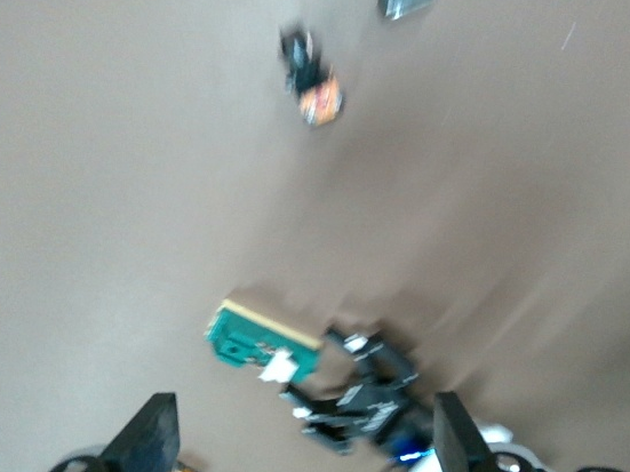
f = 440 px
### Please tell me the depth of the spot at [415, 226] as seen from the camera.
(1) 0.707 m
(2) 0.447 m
2

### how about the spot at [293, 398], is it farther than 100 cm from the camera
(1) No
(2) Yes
1

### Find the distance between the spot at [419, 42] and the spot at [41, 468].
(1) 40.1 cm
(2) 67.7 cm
2

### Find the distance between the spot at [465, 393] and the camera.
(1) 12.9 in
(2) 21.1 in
2

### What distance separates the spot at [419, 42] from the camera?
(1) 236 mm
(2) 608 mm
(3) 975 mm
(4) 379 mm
4

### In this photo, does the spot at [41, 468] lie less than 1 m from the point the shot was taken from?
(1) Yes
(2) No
1

